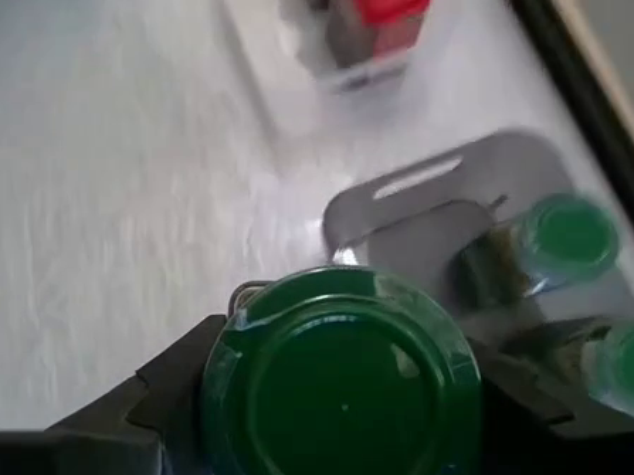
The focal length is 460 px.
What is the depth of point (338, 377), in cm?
7.2
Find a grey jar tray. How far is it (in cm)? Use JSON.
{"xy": [404, 219], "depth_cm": 33.4}
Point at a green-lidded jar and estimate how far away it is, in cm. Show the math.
Pixel: (342, 397)
Endpoints: (202, 388), (478, 388)
Size in the image = 478 − 202 = 276 px
Physical size ≈ 4.4 cm
Depth = focal length × physical size ÷ size in the image = 460 × 4.4 ÷ 276 = 7.3 cm
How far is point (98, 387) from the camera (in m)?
0.325
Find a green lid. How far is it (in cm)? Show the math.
Pixel: (572, 243)
Endpoints: (523, 226), (618, 247)
Size in the image = √((618 − 523)² + (247 − 226)²) = 97 px
Physical size ≈ 4.3 cm
Depth = focal length × physical size ÷ size in the image = 460 × 4.3 ÷ 97 = 20.4 cm
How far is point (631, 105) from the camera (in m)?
0.343
